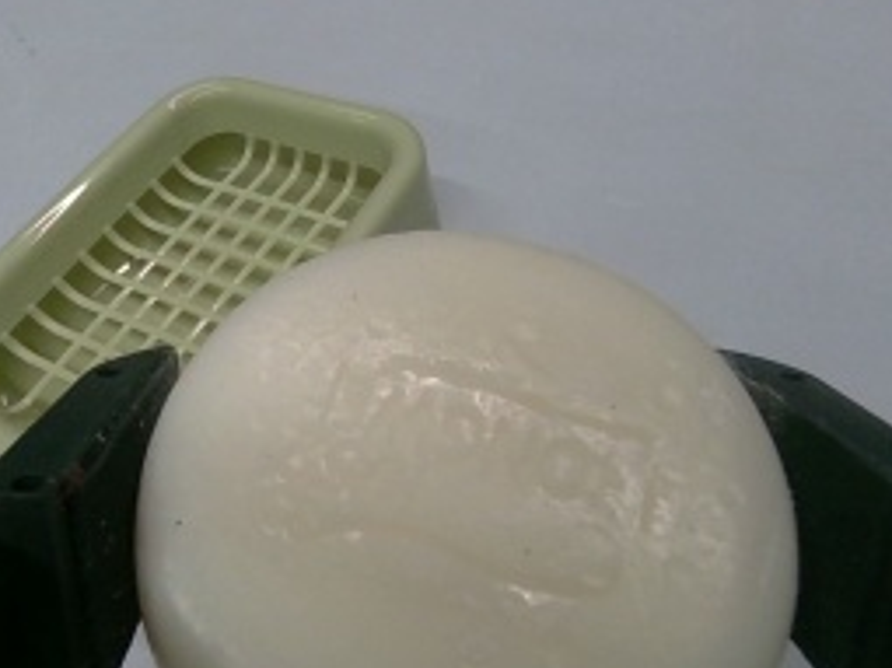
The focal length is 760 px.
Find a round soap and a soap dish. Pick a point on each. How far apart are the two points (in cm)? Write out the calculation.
Round soap: at (466, 526), depth: about 6.7 cm
Soap dish: at (257, 173), depth: about 21.8 cm
Gap across the image: about 8.2 cm
Depth gap = 21.8 - 6.7 = 15.1 cm
Total distance = sqrt(gap across the image^2 + depth gap^2) = sqrt(8.2^2 + 15.1^2) = 17.2 cm
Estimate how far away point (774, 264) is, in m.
0.19
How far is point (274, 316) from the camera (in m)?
0.08
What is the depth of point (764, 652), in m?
0.06
